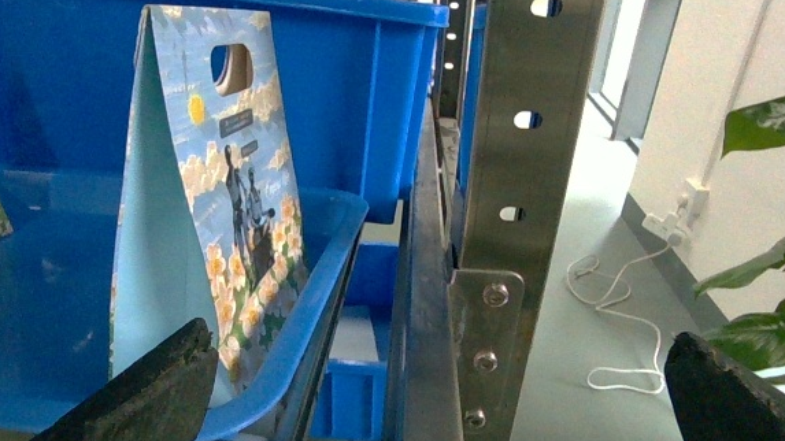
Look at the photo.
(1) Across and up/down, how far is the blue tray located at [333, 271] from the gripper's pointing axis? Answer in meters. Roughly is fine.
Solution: left 0.04 m, down 0.10 m
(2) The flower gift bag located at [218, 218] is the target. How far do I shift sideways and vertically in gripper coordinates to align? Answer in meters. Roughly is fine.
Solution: left 0.08 m, down 0.04 m
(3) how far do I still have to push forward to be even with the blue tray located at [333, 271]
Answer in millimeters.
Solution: 155 mm
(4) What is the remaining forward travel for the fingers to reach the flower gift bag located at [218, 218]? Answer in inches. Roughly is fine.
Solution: 4 in
